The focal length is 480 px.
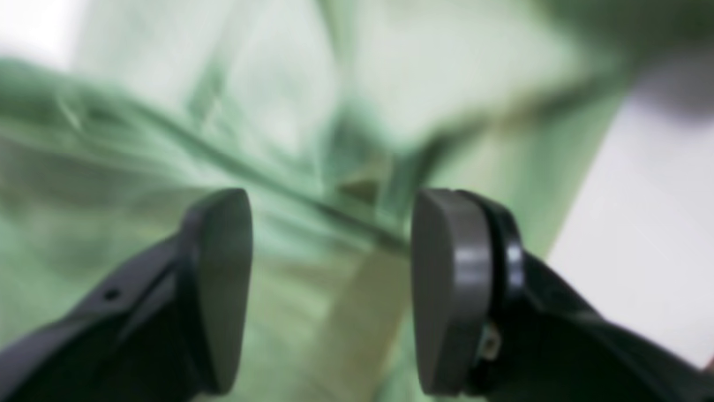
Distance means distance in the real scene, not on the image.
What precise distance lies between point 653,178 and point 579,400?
126mm

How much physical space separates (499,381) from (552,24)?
4.49 inches

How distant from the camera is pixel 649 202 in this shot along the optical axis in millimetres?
169

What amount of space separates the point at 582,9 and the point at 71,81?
0.158 meters

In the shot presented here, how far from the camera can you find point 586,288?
0.174 m

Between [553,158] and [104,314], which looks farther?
[553,158]

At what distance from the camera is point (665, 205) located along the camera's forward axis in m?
0.170

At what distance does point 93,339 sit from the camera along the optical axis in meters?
0.066

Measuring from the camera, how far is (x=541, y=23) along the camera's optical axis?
0.154 meters

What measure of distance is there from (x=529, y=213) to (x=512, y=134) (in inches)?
1.10

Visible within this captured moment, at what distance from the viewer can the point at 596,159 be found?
16.6 cm

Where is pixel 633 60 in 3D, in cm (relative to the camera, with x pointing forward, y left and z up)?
(15.9, -8.7, 4.4)

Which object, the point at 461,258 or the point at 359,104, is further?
the point at 359,104

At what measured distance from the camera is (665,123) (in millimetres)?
164

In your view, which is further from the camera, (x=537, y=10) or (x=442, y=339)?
(x=537, y=10)

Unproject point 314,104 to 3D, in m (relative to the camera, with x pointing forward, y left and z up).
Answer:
(0.155, 0.014, 0.030)

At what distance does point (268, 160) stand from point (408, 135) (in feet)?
0.150

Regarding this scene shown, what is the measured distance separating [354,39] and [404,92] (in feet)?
0.072

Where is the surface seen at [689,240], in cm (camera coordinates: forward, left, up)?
(17.2, -11.8, -1.5)

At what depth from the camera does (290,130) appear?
0.157 metres

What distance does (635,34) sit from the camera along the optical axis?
6.11 inches
